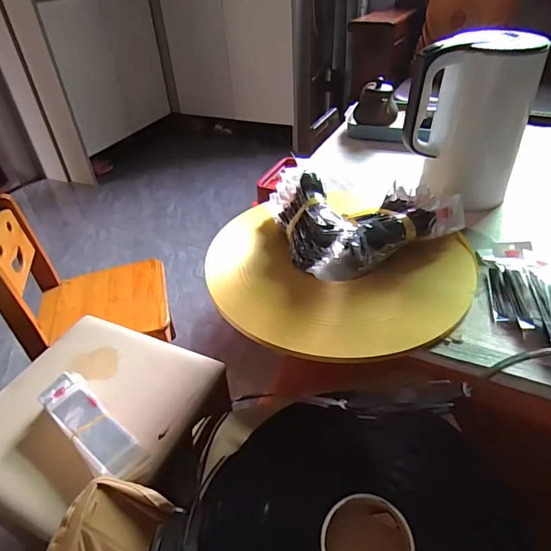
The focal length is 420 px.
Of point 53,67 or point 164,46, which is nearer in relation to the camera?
point 53,67

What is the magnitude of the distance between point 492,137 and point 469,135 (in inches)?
1.40

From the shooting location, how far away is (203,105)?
2.44 m

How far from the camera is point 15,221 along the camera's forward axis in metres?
0.94

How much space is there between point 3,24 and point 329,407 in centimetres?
228.0

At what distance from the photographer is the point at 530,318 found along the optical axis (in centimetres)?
49.4

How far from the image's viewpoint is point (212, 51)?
2.24m

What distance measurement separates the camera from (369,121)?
94.6 centimetres

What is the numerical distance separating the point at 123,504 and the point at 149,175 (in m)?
2.00

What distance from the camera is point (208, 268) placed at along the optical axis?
0.60 meters

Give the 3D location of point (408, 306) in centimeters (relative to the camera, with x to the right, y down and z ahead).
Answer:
(16.9, 3.9, 53.2)

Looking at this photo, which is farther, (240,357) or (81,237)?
(81,237)

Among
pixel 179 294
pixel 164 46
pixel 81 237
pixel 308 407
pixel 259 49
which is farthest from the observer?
pixel 164 46

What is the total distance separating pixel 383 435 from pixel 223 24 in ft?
7.50

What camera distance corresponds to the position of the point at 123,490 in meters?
0.43

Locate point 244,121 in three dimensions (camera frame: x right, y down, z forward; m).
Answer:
(-0.179, -0.881, 2.392)

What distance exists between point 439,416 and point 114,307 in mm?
801

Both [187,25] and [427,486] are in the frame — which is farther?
[187,25]

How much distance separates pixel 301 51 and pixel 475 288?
1885mm

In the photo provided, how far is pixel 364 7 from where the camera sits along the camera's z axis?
76.84 inches

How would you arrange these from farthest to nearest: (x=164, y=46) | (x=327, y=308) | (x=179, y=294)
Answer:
(x=164, y=46) > (x=179, y=294) > (x=327, y=308)

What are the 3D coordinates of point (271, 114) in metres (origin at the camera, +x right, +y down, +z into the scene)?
(-0.022, -0.868, 2.248)

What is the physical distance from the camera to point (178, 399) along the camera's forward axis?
684 mm
